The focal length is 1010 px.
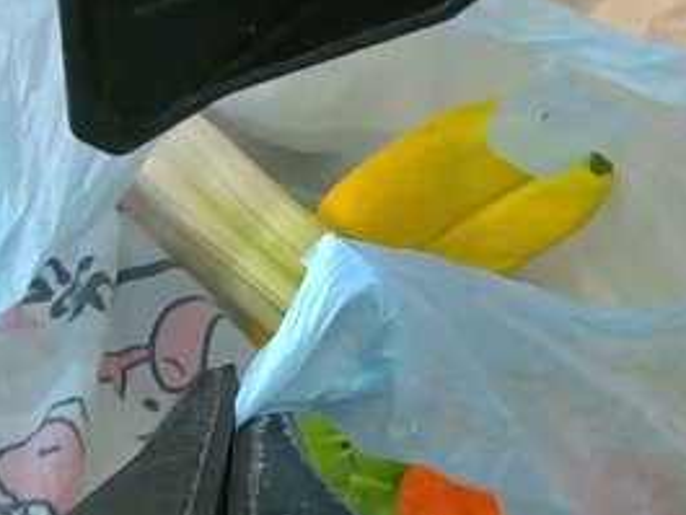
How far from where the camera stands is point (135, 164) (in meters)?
0.268

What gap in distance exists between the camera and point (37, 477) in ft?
0.770

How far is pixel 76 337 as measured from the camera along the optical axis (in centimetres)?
26.0

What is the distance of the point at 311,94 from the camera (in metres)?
0.316

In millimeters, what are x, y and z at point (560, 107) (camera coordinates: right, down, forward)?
(58, -40, 274)

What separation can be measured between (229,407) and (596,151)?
0.566 feet

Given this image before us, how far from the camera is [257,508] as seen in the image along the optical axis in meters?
0.095

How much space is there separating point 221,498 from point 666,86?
193 mm

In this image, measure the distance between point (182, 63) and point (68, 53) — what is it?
0.018 meters

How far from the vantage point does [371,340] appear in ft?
0.502

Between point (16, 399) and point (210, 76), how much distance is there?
120 mm

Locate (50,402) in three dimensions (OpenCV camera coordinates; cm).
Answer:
(-7.3, 3.6, 24.9)

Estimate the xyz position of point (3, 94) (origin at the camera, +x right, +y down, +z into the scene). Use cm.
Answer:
(-8.8, -4.2, 25.6)

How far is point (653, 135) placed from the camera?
26.4cm

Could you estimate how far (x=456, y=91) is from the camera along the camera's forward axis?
291 mm

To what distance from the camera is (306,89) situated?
12.33 inches
